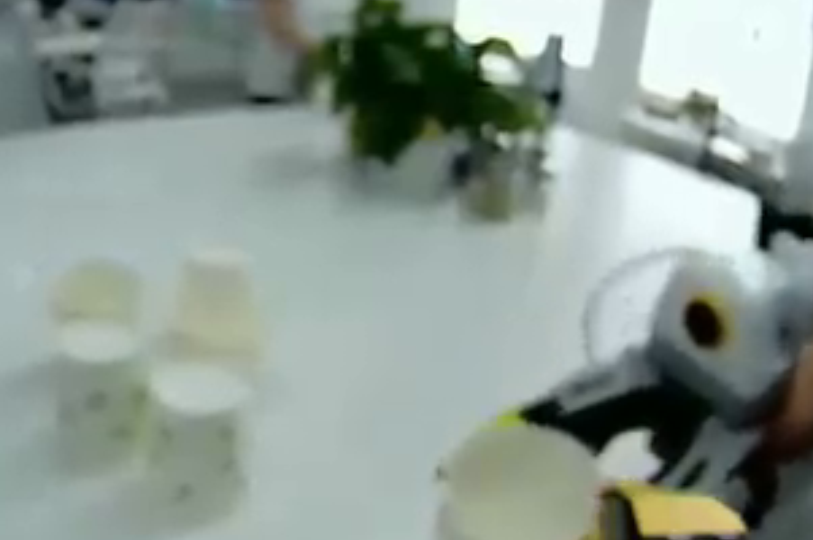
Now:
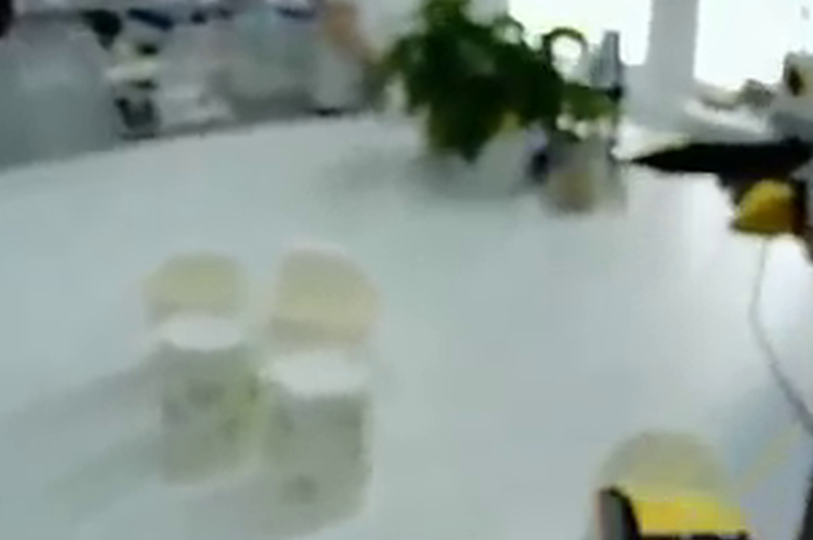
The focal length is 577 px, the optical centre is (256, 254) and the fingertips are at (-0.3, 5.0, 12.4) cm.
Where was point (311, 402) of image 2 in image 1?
[186, 417]
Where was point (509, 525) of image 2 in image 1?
[374, 536]
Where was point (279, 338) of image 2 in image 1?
[170, 349]
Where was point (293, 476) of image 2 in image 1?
[172, 482]
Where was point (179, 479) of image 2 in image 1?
[72, 477]
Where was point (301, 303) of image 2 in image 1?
[194, 315]
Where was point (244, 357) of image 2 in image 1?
[128, 370]
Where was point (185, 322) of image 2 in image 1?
[83, 330]
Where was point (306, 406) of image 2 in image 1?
[182, 420]
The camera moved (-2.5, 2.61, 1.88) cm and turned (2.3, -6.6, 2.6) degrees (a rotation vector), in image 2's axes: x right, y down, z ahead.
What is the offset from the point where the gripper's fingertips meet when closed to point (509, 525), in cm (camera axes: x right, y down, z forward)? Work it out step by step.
In image 1: (374, 536)
Lens distortion: too large to triangulate
Depth ≈ 27.6 cm
Right of the camera ≈ 14.2 cm
Down from the camera ≈ 15.2 cm
From the fingertips = (right, down, depth) - fingertips = (14.2, 15.2, 27.6) - (-0.3, 5.0, 12.4) = (14.5, 10.2, 15.2) cm
Between the fingers? no
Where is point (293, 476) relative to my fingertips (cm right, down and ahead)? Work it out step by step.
In image 1: (172, 482)
Lens distortion: too large to triangulate
Depth ≈ 28.0 cm
Right of the camera ≈ 1.9 cm
Down from the camera ≈ 11.4 cm
From the fingertips = (right, down, depth) - fingertips = (1.9, 11.4, 28.0) - (-0.3, 5.0, 12.4) = (2.2, 6.4, 15.6) cm
Between the fingers? no
